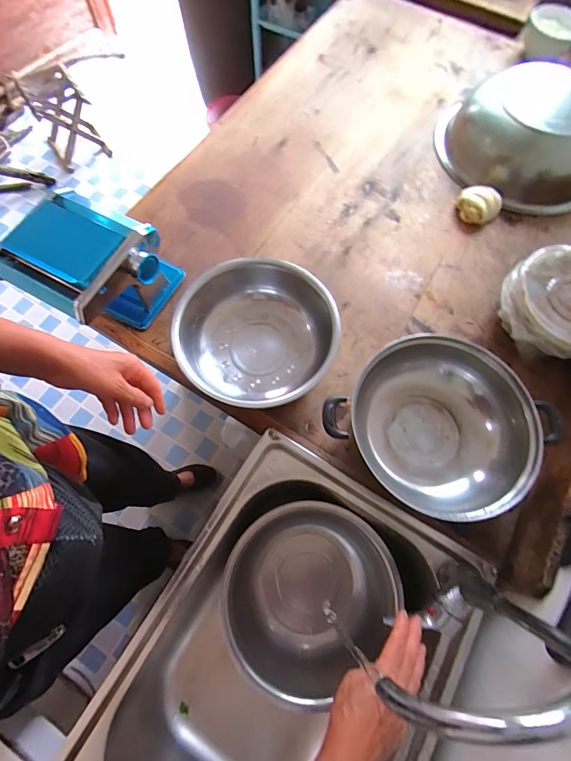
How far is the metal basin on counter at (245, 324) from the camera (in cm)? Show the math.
Opposite edges: (170, 333), (340, 333)
Actual size: about 26.9 cm
Size in the image = 340 - 170 = 170 px
Focal length: about 350 px
Depth = focal length * actual size / size in the image = 350 * 26.9 / 170 = 55.4 cm
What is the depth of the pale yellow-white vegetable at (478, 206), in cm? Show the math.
Opposite edges: (454, 206), (502, 206)
Actual size: about 9.4 cm
Size in the image = 502 - 454 = 48 px
Depth = focal length * actual size / size in the image = 350 * 9.4 / 48 = 68.5 cm
